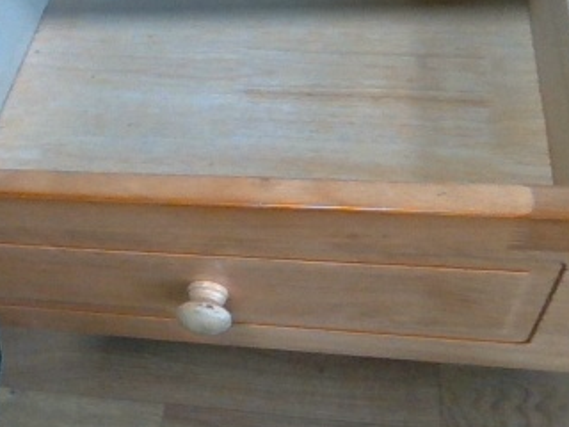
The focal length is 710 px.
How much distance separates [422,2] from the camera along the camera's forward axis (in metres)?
0.461

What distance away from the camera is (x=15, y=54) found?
1.507 feet

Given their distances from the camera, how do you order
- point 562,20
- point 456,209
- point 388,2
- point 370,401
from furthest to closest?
1. point 370,401
2. point 388,2
3. point 562,20
4. point 456,209

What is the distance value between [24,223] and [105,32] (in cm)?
22.4

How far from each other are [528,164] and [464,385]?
293mm

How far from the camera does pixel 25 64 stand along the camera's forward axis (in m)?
0.468

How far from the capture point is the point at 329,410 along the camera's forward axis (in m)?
0.625

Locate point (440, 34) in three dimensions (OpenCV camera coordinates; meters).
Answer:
(0.096, -0.112, 0.445)

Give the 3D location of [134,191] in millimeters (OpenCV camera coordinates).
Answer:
(-59, -9, 272)

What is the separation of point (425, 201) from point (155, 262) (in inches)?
4.83

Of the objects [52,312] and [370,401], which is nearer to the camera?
[52,312]

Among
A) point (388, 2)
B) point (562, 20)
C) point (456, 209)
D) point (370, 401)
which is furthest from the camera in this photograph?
point (370, 401)

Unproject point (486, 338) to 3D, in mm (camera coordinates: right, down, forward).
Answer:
(93, 58, 342)

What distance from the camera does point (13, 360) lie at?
677mm

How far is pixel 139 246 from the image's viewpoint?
301 millimetres

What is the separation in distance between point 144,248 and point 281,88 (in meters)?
0.174

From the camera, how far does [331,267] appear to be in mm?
297

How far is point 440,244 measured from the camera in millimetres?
274

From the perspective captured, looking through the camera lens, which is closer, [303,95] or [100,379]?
[303,95]

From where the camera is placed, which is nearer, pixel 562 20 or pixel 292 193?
pixel 292 193

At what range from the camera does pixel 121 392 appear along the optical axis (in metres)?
0.650

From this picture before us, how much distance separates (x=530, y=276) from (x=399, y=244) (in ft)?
0.178

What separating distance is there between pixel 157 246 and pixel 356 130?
162 mm
